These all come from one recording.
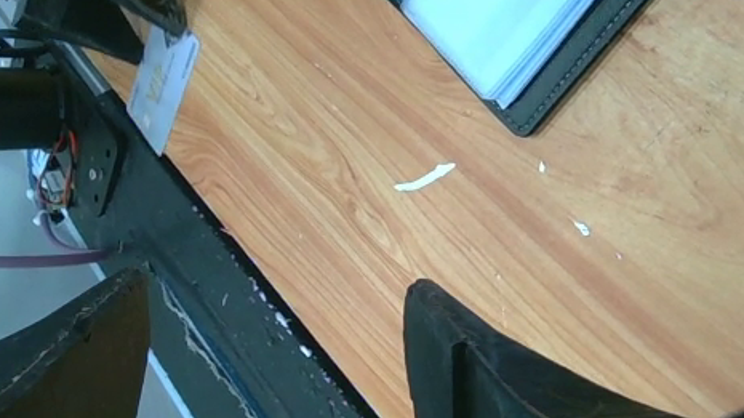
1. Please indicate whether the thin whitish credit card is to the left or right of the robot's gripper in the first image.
left
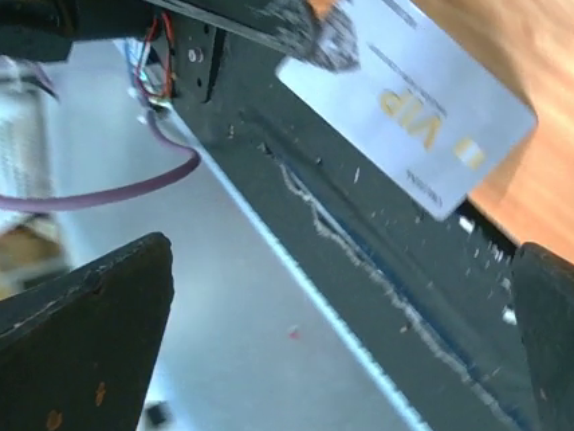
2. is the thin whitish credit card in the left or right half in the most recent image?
right
